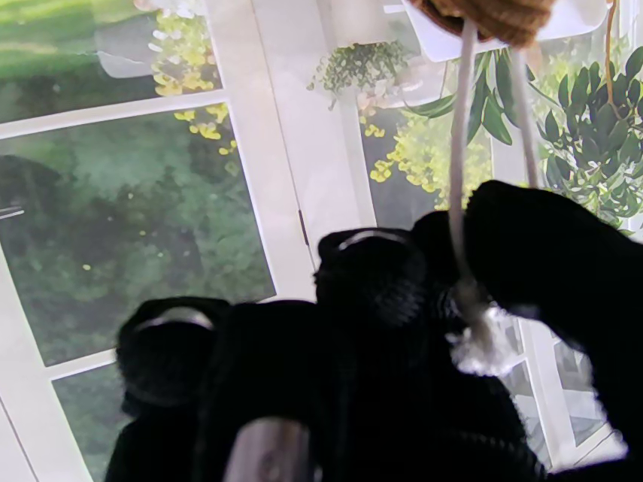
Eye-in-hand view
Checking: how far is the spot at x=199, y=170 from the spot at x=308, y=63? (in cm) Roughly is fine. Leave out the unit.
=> 15
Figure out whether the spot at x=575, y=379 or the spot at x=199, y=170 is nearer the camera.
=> spot at x=199, y=170
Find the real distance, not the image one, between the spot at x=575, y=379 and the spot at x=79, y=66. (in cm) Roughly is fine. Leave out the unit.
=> 71
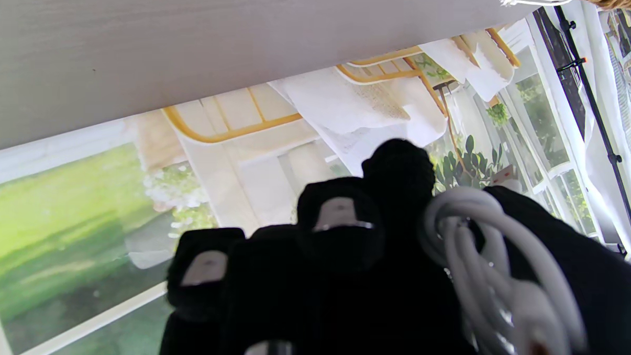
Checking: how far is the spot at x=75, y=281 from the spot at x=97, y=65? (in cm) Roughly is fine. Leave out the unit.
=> 23
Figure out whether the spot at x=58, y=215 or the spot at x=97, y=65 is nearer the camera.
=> spot at x=97, y=65
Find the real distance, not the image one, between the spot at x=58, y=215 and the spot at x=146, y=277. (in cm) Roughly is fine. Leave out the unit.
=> 12
